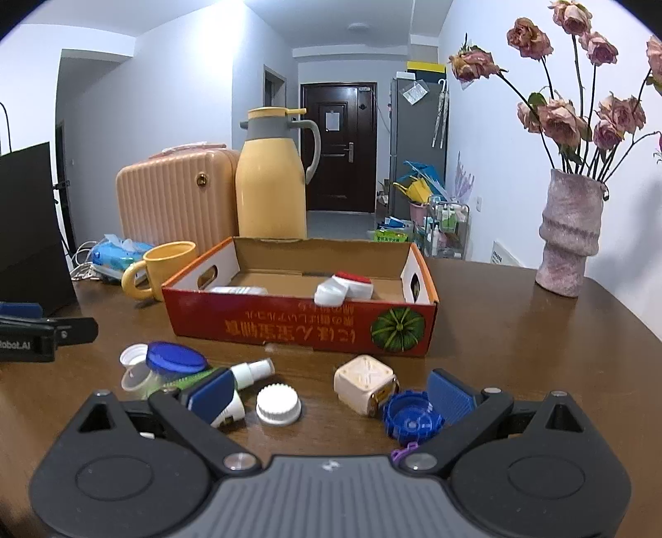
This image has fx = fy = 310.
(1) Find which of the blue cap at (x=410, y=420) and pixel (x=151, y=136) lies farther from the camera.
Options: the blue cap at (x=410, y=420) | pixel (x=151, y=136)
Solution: pixel (x=151, y=136)
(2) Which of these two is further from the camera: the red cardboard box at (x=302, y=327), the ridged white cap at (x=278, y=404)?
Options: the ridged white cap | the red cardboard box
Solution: the red cardboard box
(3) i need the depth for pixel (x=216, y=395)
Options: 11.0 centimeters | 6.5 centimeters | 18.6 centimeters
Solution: 11.0 centimeters
